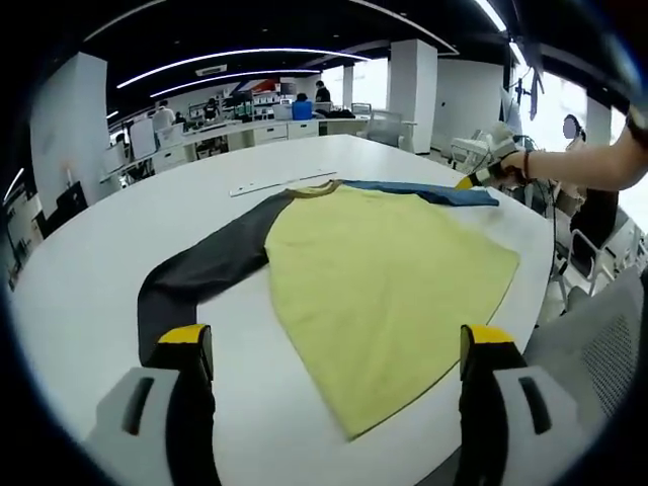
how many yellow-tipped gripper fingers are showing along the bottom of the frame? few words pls two fingers
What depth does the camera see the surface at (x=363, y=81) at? 4.789 m
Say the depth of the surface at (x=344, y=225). 0.340 m
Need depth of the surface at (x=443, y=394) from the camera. 0.132 m
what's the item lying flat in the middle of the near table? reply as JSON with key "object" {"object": "shirt"}
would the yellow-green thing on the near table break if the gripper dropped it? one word No
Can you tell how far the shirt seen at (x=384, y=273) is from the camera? 0.255 m
